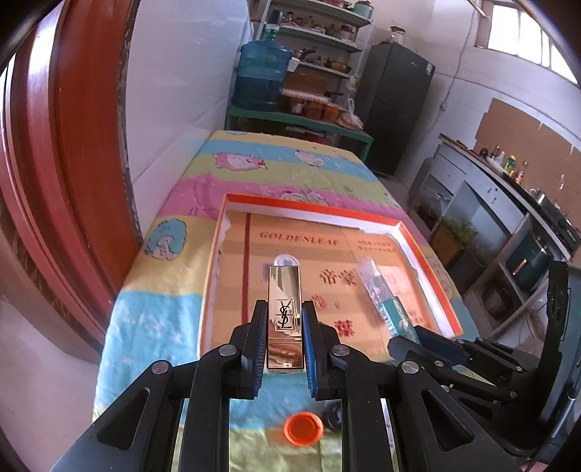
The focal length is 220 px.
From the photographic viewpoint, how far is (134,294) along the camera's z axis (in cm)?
19.1

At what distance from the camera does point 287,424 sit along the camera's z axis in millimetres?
134

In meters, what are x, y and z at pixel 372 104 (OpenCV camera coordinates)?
(0.807, -1.360, 1.679)

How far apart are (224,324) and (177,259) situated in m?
0.099

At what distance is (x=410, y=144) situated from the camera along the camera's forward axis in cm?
204.7

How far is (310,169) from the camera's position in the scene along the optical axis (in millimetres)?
515

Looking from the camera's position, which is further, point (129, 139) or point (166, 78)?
point (166, 78)

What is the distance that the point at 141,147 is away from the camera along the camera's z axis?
202 mm

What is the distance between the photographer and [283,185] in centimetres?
41.7

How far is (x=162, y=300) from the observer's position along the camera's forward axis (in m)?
0.196

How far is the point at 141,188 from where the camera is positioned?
0.743 feet

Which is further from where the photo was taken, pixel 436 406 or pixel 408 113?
pixel 408 113

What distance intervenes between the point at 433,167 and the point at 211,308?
1.715 meters

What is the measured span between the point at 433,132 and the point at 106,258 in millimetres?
2618

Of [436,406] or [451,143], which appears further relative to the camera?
[451,143]

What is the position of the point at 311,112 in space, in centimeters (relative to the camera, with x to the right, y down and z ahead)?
(13.6, -74.0, 105.0)

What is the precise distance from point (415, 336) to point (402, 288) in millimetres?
142
